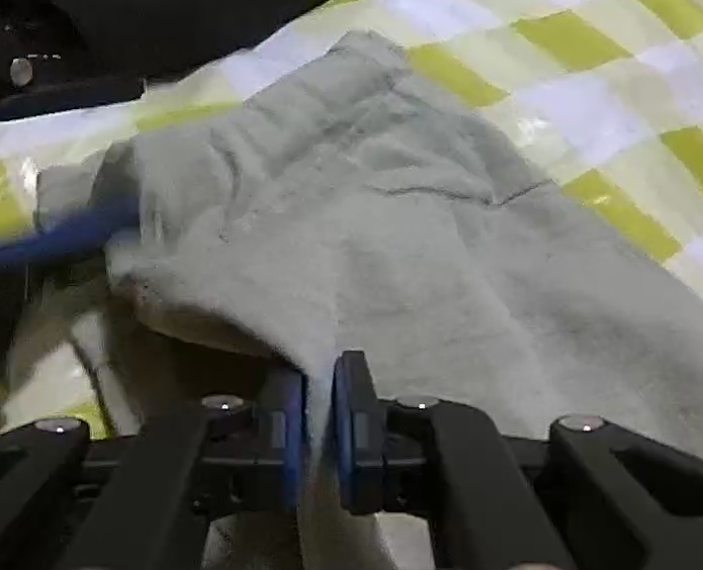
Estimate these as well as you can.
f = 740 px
Query: From the camera, how far is the surface at 158,36, in millimetres?
Result: roughly 309 millimetres
Query: Is the surface at 137,80 nearer to the point the photo was taken from than the surface at 463,515?
Result: no
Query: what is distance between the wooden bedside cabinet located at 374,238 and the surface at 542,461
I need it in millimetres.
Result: I can't see the wooden bedside cabinet here.
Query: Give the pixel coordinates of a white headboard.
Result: I can't see the white headboard here.
Query: Could you estimate how far the checkered bed sheet located at 679,36 is from the camera, in millimetres?
Result: roughly 422 millimetres
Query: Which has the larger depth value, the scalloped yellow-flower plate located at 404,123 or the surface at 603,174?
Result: I can't see the scalloped yellow-flower plate here.
